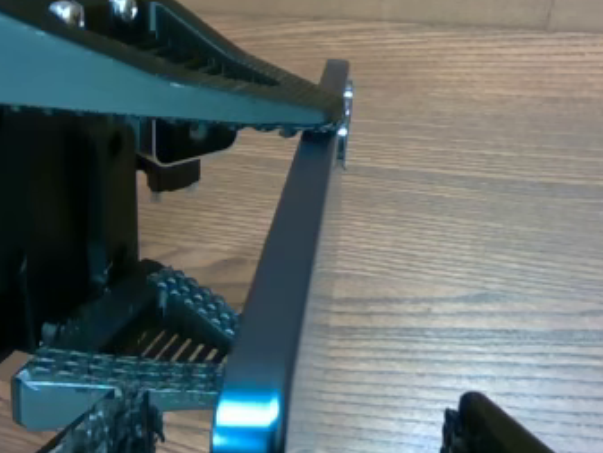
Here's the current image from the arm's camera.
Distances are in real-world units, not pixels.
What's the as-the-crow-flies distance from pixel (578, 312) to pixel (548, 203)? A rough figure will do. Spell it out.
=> Eight centimetres.
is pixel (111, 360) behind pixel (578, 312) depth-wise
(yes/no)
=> No.
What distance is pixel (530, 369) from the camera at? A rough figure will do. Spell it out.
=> Thirty-seven centimetres.
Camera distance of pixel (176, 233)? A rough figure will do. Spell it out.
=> Forty-six centimetres.
